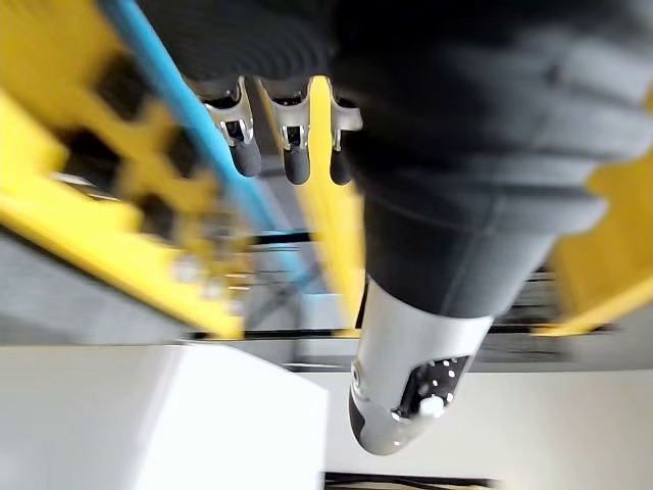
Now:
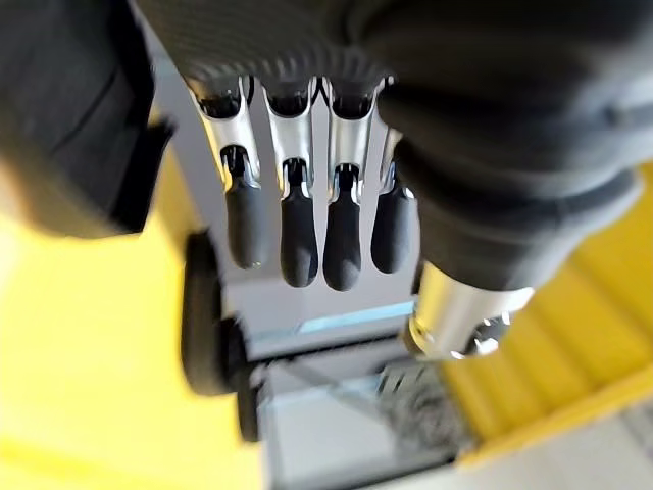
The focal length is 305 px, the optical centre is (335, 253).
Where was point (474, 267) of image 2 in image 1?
on the gripper
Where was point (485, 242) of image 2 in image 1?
on the gripper
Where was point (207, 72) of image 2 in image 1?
on the gripper
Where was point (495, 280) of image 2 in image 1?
on the gripper
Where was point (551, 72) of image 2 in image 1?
on the gripper
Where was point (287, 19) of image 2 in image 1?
on the gripper
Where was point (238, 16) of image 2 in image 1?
on the gripper
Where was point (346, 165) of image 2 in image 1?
moved
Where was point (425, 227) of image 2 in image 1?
on the gripper
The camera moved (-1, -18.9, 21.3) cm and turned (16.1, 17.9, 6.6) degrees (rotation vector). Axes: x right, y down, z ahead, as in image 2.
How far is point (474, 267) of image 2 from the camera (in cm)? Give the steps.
Same point in image 1: it moves with the camera, so can't triangulate
Depth: about 7.1 cm
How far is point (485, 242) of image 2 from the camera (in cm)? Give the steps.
Same point in image 1: it moves with the camera, so can't triangulate
Depth: about 6.8 cm
